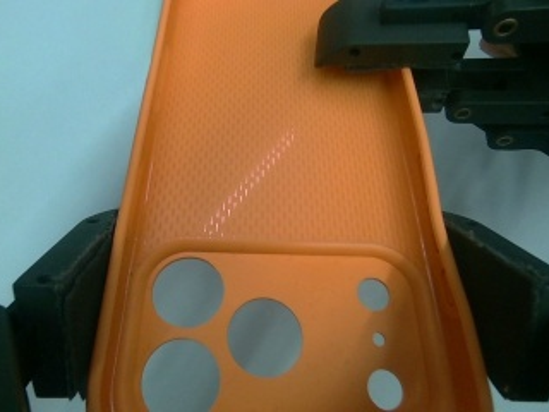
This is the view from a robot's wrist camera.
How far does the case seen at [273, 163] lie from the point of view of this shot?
approximately 9.3 cm
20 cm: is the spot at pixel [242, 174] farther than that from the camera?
nope
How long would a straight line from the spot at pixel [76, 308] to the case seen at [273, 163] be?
approximately 5.5 cm
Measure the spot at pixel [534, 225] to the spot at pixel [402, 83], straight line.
approximately 15.1 cm
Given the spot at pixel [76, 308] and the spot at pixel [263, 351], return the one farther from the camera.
the spot at pixel [263, 351]
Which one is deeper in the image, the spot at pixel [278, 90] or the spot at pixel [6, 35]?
the spot at pixel [6, 35]
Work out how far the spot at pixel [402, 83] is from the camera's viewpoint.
approximately 10.4 cm
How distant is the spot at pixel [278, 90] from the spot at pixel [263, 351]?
approximately 11.8 cm
